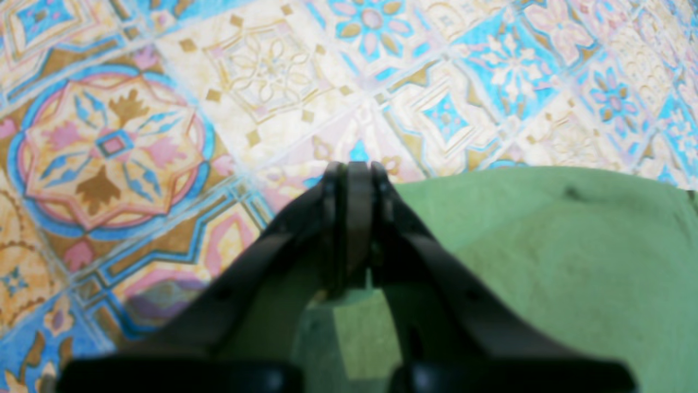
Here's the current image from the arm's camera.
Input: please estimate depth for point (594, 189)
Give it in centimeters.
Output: 20.7
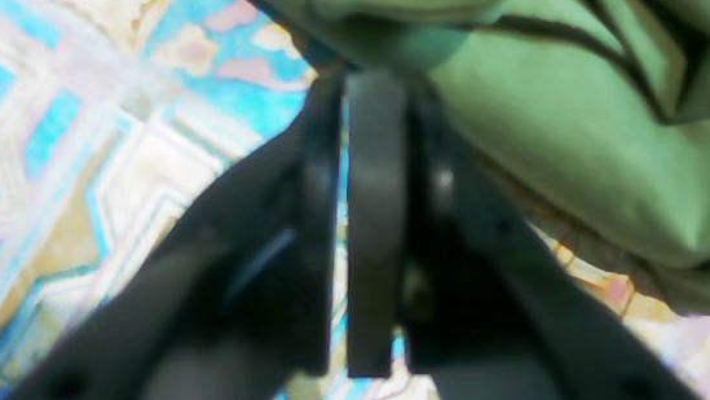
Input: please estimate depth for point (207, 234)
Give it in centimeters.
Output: 8.4
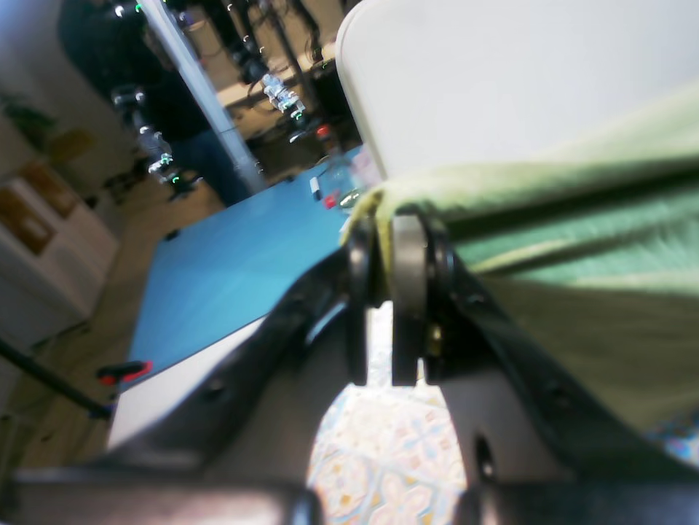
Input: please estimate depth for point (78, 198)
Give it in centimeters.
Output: 306.8
